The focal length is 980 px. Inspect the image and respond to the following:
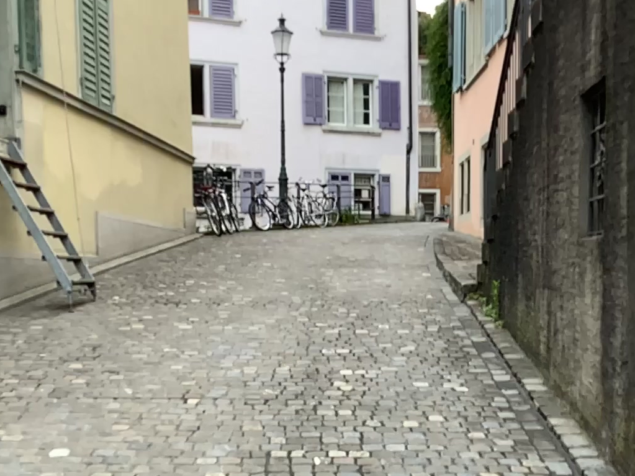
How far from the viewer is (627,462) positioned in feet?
13.2

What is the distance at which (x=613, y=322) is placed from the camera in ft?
14.0

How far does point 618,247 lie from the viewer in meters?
4.22

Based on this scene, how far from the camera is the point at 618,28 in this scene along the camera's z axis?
4.34 metres

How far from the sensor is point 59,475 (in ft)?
14.3

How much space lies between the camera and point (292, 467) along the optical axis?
4.47m

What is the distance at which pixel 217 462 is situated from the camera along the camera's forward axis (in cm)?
454

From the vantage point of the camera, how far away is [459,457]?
4.60 metres
